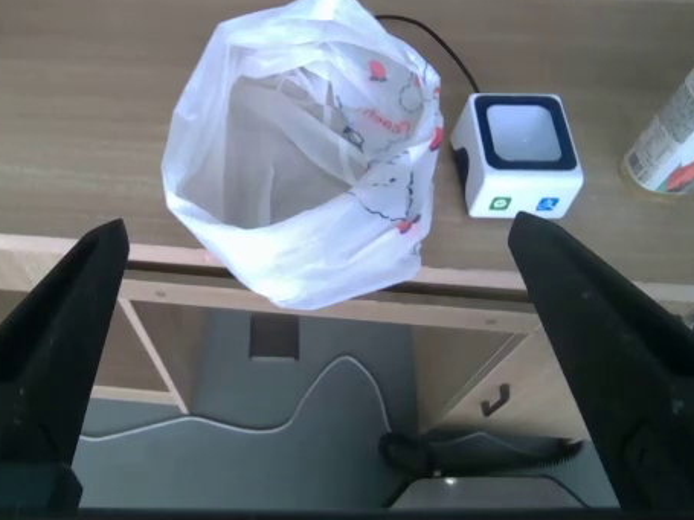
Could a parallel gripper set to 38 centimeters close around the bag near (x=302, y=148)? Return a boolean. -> true
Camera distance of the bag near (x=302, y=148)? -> around 531 millimeters
